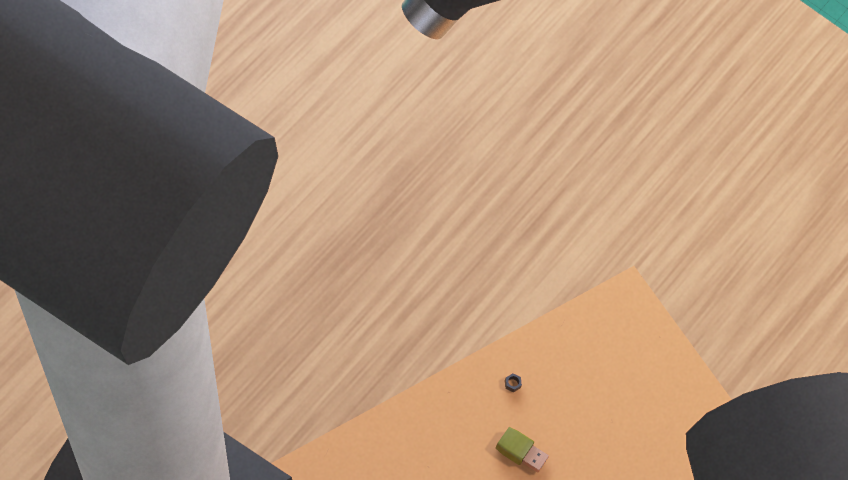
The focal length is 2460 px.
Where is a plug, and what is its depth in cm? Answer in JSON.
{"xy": [521, 449], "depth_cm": 150.3}
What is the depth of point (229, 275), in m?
1.545
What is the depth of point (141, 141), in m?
0.842
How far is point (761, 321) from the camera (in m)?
1.577
